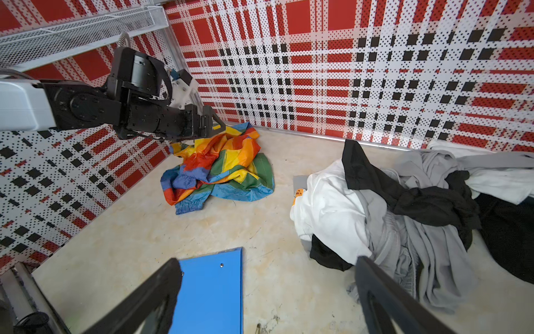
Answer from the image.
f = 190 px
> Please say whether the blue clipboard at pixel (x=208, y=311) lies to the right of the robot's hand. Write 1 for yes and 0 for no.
0
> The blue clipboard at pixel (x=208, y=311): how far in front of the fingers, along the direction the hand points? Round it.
About 0.14 m
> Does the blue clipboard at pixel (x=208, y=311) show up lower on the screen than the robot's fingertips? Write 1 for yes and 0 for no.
1
